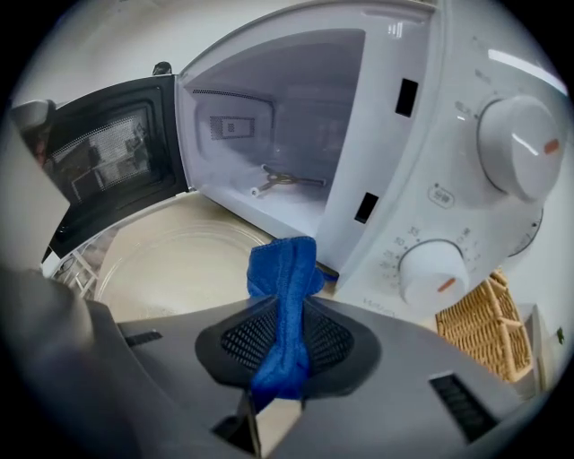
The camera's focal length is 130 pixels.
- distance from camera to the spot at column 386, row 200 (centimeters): 8
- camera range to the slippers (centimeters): slippers not found
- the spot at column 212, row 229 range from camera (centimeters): 20
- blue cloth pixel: column 282, row 297
